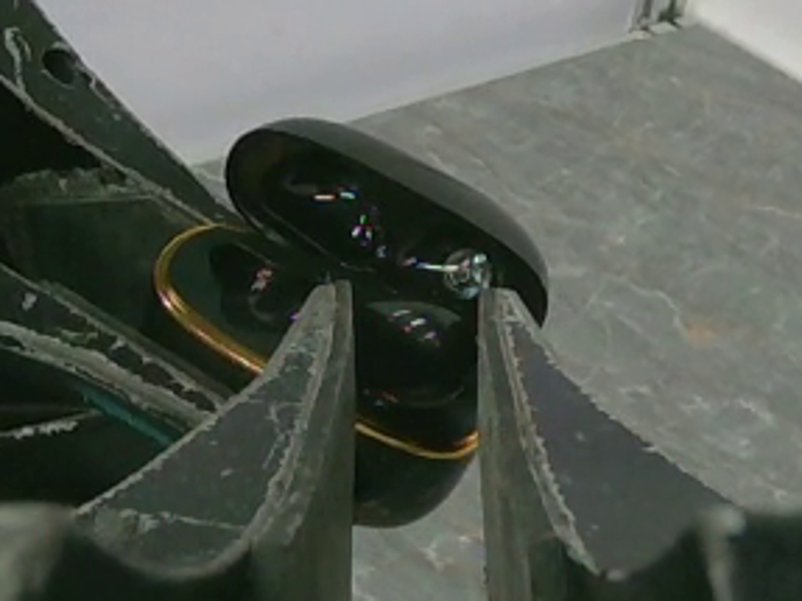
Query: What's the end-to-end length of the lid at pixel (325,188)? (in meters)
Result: 0.053 m
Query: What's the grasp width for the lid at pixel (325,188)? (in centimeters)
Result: 1.9 cm
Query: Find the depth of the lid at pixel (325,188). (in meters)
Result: 0.165 m
